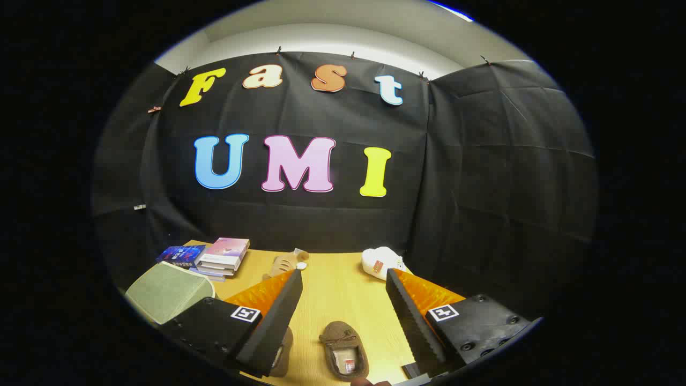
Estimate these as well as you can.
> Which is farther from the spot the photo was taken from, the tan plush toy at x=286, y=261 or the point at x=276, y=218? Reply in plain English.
The point at x=276, y=218, by depth.
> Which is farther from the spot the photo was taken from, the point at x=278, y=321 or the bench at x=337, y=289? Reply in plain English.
The bench at x=337, y=289, by depth.
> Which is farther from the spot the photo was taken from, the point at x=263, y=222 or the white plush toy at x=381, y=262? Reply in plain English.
The point at x=263, y=222, by depth.
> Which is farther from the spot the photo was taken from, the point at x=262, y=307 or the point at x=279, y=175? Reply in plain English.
The point at x=279, y=175, by depth.
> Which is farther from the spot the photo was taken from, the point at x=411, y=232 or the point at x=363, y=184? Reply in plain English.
The point at x=411, y=232, by depth.
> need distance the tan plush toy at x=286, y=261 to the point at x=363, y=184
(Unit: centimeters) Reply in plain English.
roughly 58.0 cm
